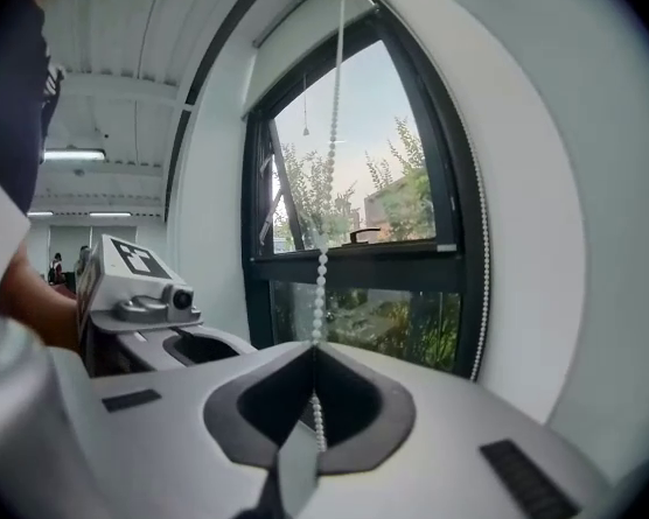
please estimate depth for point (x=276, y=188)
A rough figure will do. Use a full sentence. -> The z-distance from the camera to point (x=276, y=188) is 81 cm.
please estimate depth for point (x=265, y=191)
A rough figure will do. Use a full sentence. -> The z-distance from the camera to point (x=265, y=191) is 77 cm.
please estimate depth for point (x=277, y=140)
A rough figure will do. Use a full sentence. -> The z-distance from the camera to point (x=277, y=140) is 75 cm.
please estimate depth for point (x=304, y=348)
A rough figure will do. Use a full sentence. -> The z-distance from the camera to point (x=304, y=348) is 10 cm.
